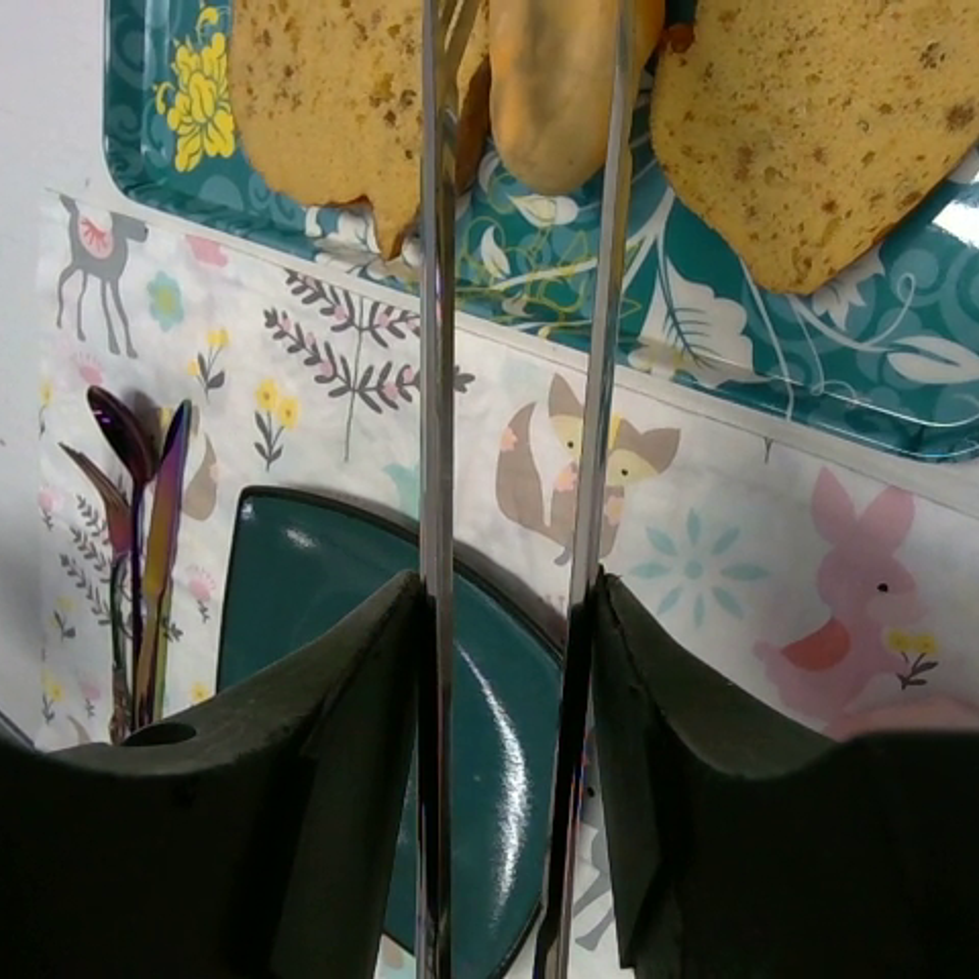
[request] By how much should the gripper move forward to bring its tips level with the dark teal plate near column 308, row 559?
1. 4 in
2. 3 in
[reply] 1.
[request] The gripper needs to line up with the dark teal plate near column 308, row 559; what side-to-side move does that take?
1. left 4 in
2. right 4 in
[reply] 1.
